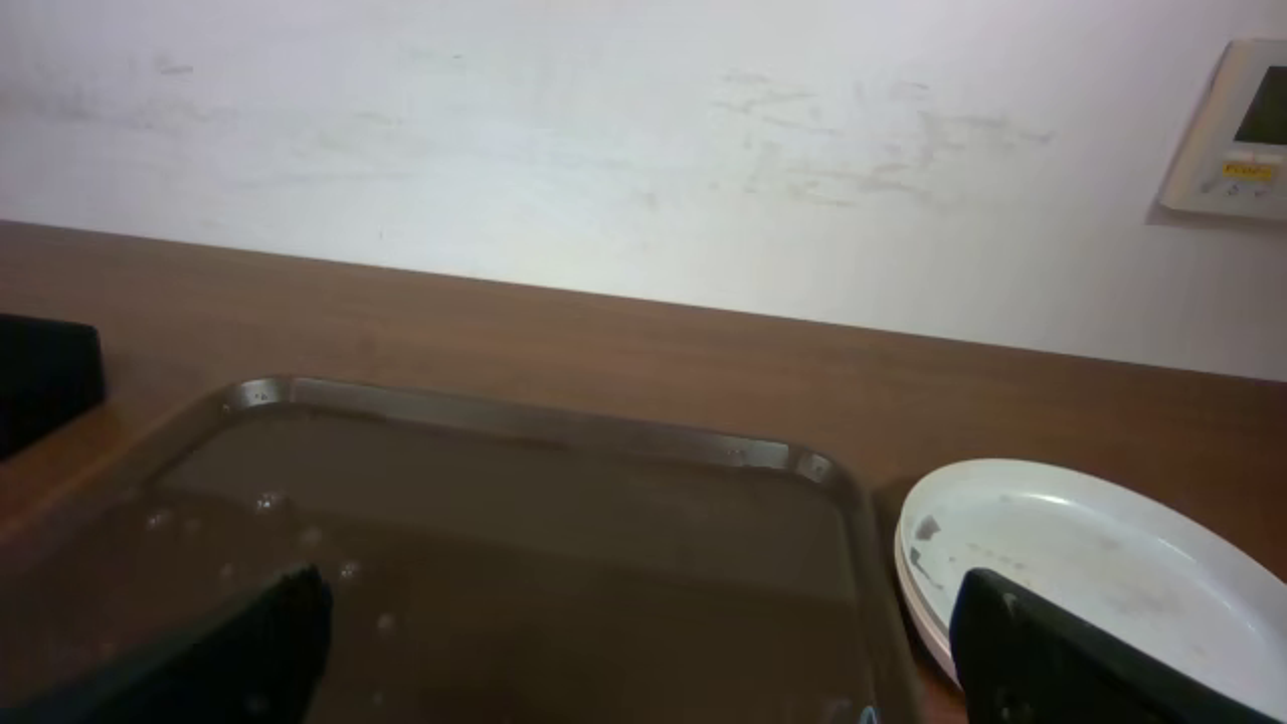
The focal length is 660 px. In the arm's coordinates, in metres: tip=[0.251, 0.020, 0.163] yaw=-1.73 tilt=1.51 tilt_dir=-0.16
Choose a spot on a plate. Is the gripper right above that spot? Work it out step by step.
Plate: pixel (1034, 521)
Where the gripper would land: below the picture
Error right in the picture ≈ 0.229 m
Error up in the picture ≈ 0.210 m
Picture right, in the arm's axes = (cos(yaw), sin(yaw)) = (cos(-1.73), sin(-1.73)) = (-0.159, -0.987)
Picture up, in the arm's axes = (-sin(yaw), cos(yaw)) = (0.987, -0.159)
Move = error right × picture right + error up × picture up = 0.229 × (-0.159, -0.987) + 0.210 × (0.987, -0.159) = (0.171, -0.259) m
Goal = tip + move = (0.251, 0.020) + (0.171, -0.259) = (0.422, -0.239) m
Distance to move = √(0.171² + (-0.259)²) = 0.310 m
Lined up (within 0.02 m)? 0.310 ≥ 0.02, so no
